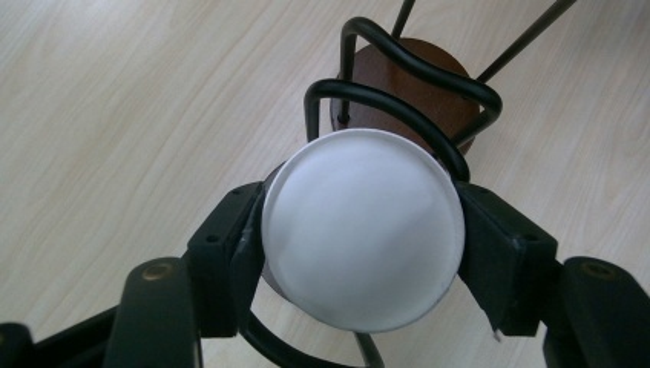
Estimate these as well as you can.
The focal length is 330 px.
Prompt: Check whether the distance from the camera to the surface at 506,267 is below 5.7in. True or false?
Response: True

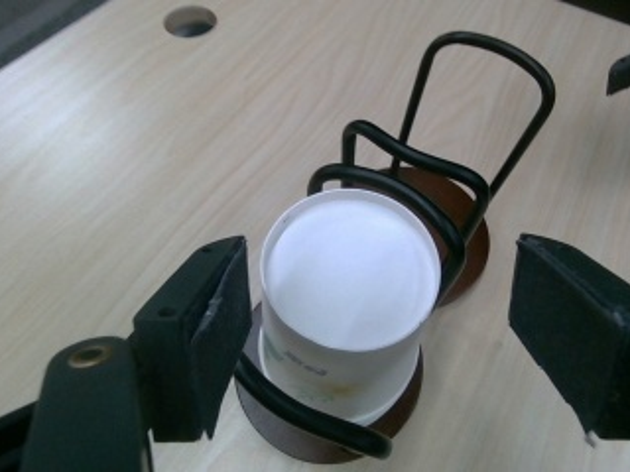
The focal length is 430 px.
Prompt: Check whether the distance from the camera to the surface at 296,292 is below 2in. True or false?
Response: False

